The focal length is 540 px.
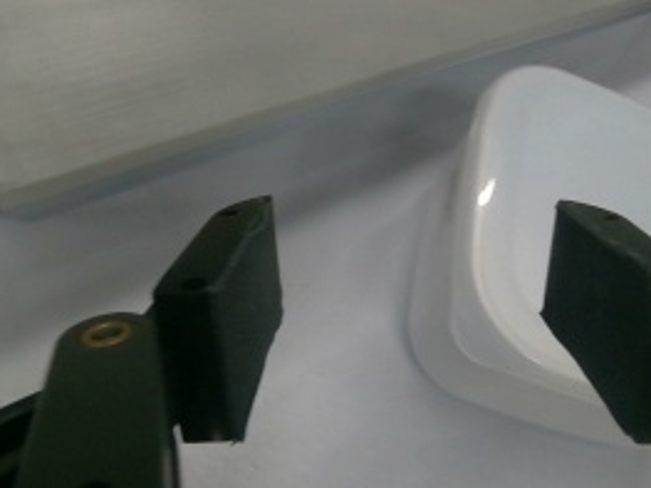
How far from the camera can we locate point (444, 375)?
178mm

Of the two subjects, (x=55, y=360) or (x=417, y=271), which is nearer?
(x=55, y=360)

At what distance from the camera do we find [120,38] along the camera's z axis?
207mm

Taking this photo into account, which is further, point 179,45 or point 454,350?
point 179,45

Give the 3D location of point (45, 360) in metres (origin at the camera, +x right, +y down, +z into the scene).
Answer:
(-0.083, 0.035, 0.168)

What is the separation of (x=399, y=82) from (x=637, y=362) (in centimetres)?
19.5

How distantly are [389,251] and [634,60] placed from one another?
0.707 feet

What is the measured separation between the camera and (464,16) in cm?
25.9

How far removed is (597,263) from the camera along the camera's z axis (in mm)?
89

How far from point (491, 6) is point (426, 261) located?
14.6 centimetres

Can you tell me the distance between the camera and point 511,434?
0.616ft

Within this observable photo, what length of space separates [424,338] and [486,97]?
0.083m

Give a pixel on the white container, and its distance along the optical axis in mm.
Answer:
[634, 169], 170 mm

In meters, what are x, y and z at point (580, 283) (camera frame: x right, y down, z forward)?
(0.047, 0.007, 0.095)

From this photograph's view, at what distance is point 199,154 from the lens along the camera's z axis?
0.692 ft

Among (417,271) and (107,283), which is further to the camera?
(417,271)

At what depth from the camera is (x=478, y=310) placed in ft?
0.444

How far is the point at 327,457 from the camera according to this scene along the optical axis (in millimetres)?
171
